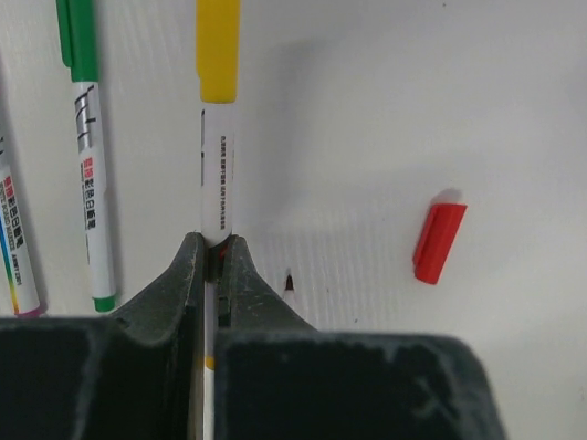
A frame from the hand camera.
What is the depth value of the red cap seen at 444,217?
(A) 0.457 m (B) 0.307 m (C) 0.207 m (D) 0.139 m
C
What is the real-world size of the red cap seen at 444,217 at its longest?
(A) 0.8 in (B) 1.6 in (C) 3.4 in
B
